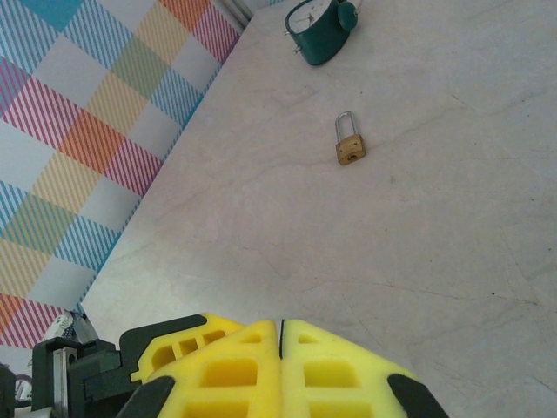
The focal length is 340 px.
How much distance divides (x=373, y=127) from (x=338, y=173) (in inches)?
2.52

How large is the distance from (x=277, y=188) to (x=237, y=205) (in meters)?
0.068

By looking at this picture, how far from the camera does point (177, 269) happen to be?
1.595ft

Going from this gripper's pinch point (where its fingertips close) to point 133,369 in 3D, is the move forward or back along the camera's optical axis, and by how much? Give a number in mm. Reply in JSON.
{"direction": "forward", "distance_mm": 53}

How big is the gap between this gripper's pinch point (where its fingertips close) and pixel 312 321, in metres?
0.235

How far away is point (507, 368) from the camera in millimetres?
214

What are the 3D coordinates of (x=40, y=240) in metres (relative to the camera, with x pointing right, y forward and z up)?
(-0.422, 0.611, -0.055)

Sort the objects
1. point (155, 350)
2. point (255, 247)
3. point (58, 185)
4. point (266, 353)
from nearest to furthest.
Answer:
point (266, 353) → point (155, 350) → point (255, 247) → point (58, 185)

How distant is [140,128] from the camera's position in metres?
0.690

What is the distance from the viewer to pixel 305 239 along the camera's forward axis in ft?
1.198

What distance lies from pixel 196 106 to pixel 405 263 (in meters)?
0.617

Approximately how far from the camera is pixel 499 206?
25.9cm

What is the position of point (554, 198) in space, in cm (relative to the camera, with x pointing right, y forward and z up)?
(19.8, 23.9, 0.8)

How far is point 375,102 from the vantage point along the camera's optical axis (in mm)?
392

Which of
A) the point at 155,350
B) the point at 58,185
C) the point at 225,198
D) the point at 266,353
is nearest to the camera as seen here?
the point at 266,353

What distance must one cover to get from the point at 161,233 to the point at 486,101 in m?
0.477

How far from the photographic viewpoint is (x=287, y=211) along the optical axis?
40.2 cm

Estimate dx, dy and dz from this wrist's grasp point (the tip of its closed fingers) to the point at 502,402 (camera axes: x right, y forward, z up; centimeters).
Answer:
(13.9, 11.5, -8.3)

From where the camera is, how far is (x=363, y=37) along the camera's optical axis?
1.512 feet

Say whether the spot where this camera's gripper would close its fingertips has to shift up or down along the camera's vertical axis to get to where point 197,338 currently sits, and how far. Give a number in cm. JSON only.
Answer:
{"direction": "down", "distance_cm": 2.5}

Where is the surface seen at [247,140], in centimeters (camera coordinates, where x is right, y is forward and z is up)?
(-4.1, 52.7, 10.7)

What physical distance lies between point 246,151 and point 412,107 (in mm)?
246

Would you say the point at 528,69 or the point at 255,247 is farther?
the point at 255,247

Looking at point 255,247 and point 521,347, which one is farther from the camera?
point 255,247

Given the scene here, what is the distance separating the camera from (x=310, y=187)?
0.396m

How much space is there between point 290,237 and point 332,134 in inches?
5.37

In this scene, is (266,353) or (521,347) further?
(521,347)
